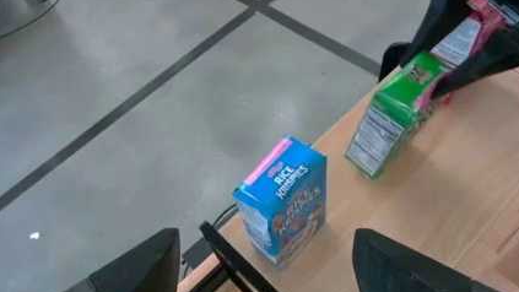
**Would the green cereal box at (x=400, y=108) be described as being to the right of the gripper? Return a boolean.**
True

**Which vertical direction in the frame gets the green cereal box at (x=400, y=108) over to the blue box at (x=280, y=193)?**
Down

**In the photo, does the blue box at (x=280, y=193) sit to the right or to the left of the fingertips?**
Right

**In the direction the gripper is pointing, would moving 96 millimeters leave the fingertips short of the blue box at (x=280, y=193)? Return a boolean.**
True

